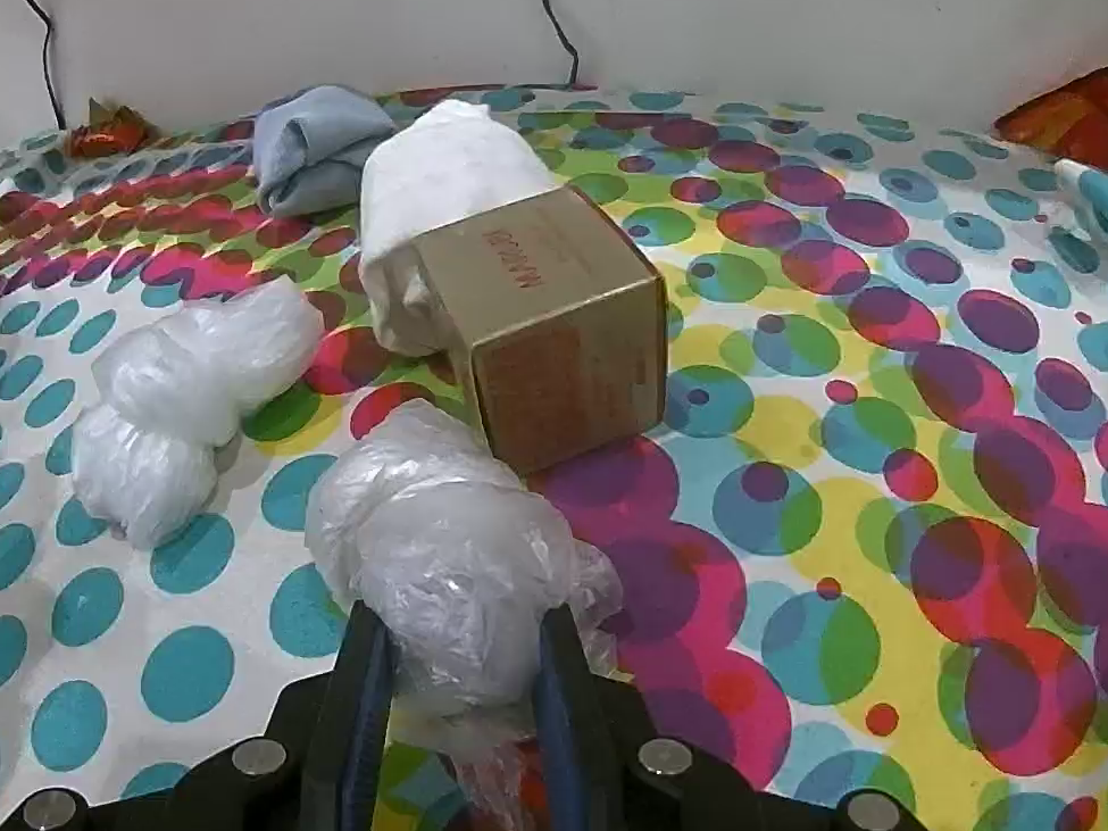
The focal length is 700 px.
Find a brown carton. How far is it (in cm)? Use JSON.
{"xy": [555, 307], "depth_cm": 13.1}
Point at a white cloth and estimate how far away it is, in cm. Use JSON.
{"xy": [453, 164], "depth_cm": 17.6}
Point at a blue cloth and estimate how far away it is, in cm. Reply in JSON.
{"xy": [315, 143], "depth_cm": 23.0}
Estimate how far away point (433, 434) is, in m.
0.128
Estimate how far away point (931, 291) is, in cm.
17.3
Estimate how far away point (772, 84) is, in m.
0.263
